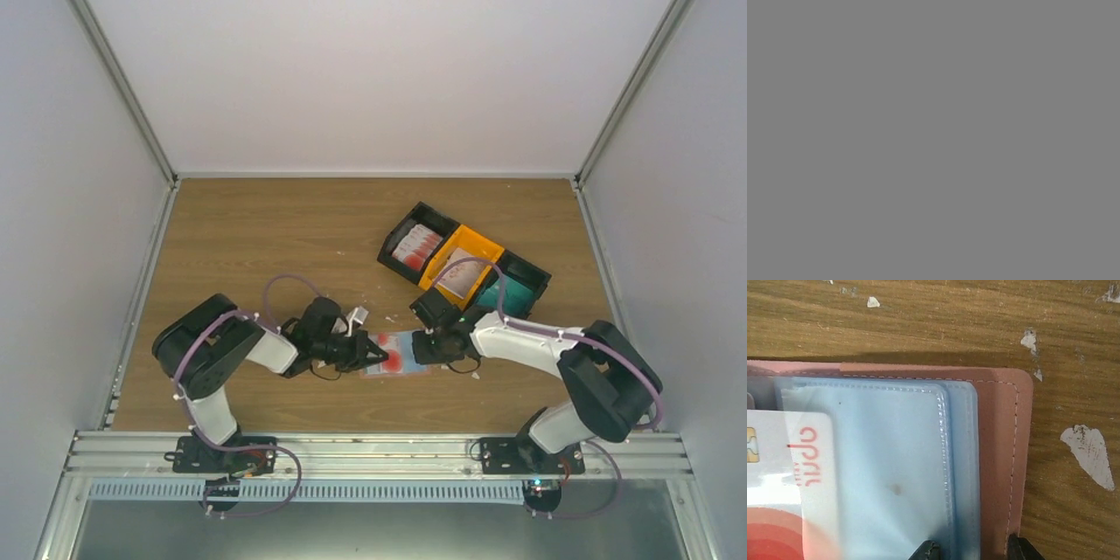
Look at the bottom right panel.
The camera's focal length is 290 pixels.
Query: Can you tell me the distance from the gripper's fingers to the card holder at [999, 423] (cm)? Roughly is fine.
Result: 4
